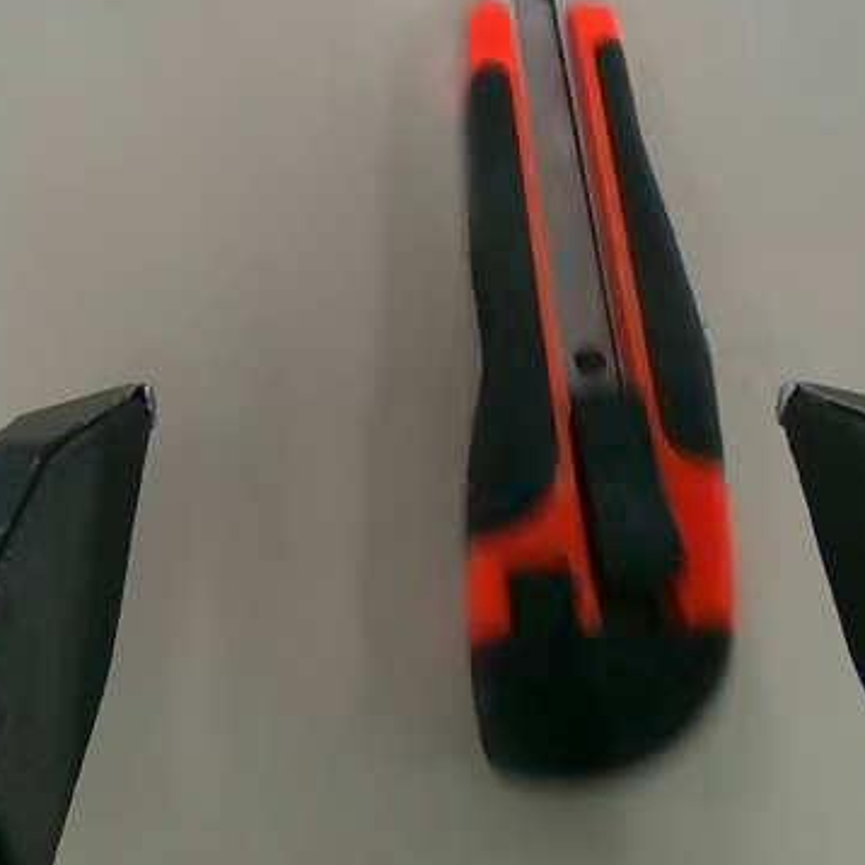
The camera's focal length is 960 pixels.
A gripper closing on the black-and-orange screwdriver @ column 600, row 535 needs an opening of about 3.4 cm.
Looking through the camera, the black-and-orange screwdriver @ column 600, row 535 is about 13.1 cm away.
